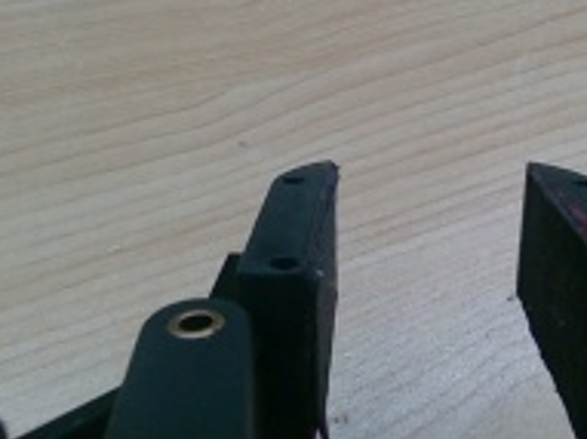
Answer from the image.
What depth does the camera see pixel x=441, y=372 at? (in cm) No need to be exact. about 14 centimetres
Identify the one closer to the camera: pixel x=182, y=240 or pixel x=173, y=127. pixel x=182, y=240
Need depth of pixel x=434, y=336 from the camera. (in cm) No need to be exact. about 15 centimetres
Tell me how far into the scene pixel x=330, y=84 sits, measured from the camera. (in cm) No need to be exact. about 21 centimetres
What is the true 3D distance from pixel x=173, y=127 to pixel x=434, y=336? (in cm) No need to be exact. about 10 centimetres
